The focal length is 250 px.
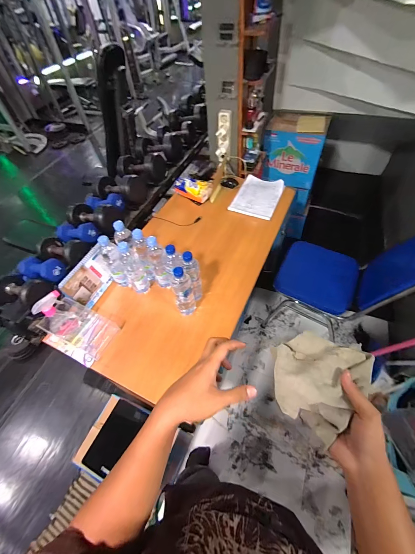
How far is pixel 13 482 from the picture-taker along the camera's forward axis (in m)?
1.428

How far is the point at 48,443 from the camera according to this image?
153.0cm

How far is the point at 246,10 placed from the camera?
1048 mm

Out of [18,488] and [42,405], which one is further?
[42,405]

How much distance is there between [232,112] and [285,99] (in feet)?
2.343

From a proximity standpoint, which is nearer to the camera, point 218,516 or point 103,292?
point 218,516

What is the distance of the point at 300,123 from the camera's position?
5.531 ft

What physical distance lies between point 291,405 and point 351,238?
93.06 inches

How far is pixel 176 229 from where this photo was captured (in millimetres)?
1247

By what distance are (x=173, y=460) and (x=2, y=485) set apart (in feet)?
3.364

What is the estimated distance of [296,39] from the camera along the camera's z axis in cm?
147.1

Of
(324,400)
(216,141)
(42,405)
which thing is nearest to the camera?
(324,400)

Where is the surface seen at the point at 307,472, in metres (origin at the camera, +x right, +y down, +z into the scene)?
(0.508, 0.989, 1.266)

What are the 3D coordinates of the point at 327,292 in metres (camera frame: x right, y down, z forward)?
(0.632, 0.084, 1.320)

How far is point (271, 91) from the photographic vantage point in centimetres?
176.5

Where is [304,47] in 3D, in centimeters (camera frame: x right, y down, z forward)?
(57.2, -134.6, 146.5)

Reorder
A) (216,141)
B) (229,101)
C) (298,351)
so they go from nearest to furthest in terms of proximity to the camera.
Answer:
(298,351) → (229,101) → (216,141)

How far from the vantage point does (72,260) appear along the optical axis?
101.2 centimetres

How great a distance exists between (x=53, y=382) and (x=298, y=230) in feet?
7.119

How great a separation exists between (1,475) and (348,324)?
7.771 feet

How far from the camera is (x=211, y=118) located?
1367mm

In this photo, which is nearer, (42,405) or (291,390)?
(291,390)

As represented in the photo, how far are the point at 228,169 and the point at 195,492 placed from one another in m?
1.511
